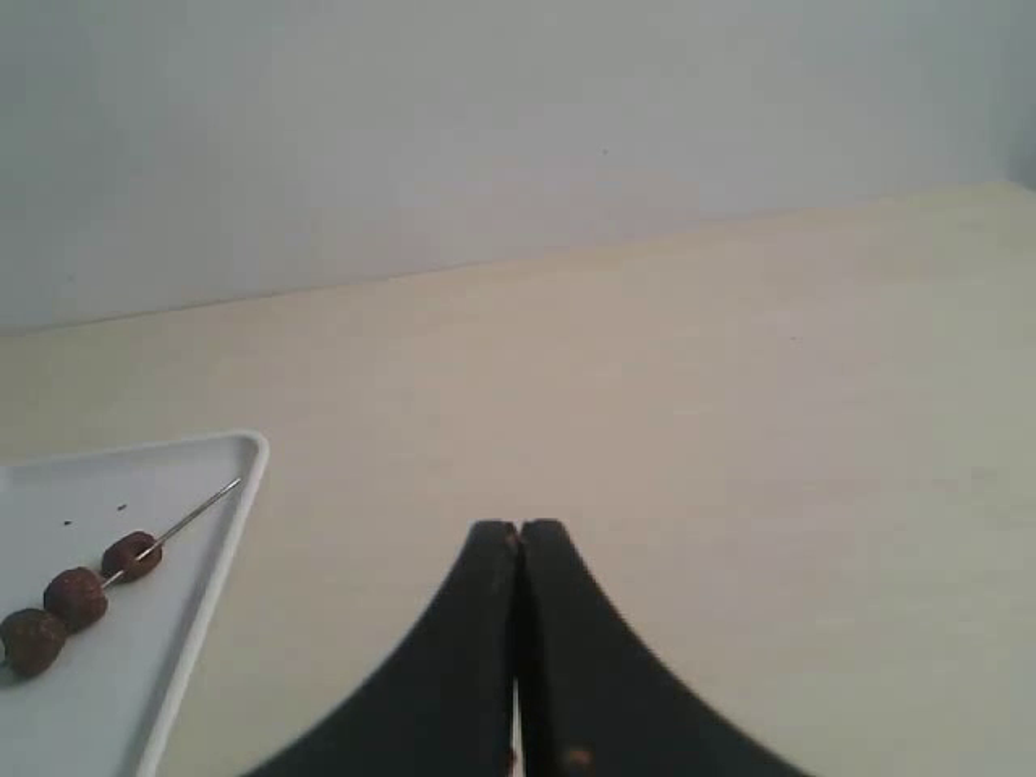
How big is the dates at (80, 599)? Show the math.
Actual span ~ 2.9 cm
Edges: (56, 576), (100, 619)
Span in the image = sqrt((100 - 56)**2 + (619 - 576)**2) = 62 px
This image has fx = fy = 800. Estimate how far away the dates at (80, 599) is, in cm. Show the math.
Distance from the camera = focal length * actual span / span in the image = 800 * 2.9 / 62 = 37.4 cm
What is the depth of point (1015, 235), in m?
0.630
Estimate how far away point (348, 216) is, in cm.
66.7
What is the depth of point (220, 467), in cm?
48.4
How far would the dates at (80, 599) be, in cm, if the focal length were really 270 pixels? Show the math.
Distance from the camera = focal length * actual span / span in the image = 270 * 2.9 / 62 = 12.6 cm
